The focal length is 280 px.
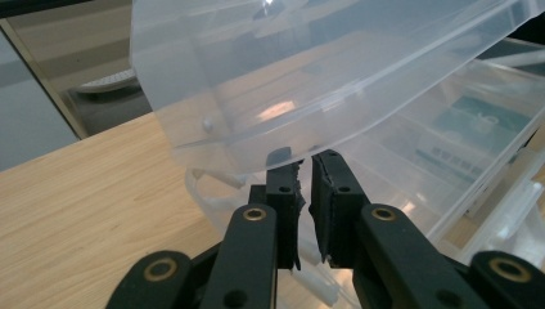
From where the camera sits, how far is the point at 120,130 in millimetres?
451

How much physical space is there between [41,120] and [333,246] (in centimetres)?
147.7

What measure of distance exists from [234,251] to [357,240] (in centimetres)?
3.4

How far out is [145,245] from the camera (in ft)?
0.96

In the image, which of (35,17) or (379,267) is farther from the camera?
(35,17)

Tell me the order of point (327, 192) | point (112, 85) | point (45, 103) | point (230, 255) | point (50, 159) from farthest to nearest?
point (112, 85), point (45, 103), point (50, 159), point (327, 192), point (230, 255)

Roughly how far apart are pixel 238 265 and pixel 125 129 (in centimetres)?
46.4

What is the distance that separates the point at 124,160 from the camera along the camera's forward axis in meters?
0.40

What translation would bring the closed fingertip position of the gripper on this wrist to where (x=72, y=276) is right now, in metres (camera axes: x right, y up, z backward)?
(-0.208, -0.113, -0.160)

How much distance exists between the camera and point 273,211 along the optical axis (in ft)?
0.24

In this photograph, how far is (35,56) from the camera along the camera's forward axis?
1.07 m

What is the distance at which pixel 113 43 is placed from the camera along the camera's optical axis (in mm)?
1204

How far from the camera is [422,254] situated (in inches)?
2.26

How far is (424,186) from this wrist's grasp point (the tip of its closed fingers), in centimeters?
25.0

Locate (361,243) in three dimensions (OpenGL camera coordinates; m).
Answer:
(0.023, -0.023, -0.072)

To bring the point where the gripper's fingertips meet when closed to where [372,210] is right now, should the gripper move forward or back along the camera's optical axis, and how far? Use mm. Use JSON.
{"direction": "back", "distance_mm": 41}

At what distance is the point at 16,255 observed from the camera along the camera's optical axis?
11.56 inches

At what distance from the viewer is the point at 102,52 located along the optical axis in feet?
3.92

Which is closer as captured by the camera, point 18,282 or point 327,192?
point 327,192

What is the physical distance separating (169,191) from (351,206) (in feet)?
1.03

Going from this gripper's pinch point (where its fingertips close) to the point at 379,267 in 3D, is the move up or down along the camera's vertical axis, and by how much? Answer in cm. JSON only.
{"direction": "down", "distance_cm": 1.7}

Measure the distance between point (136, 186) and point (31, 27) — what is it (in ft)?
3.63

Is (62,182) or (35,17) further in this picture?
(35,17)

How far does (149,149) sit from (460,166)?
404 mm

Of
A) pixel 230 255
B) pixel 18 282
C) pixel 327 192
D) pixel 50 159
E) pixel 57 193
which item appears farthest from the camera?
pixel 50 159

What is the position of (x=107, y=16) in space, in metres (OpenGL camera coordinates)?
(-0.685, 0.570, -1.143)

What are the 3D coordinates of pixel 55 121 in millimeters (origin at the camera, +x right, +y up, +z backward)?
(-938, 140, -1194)
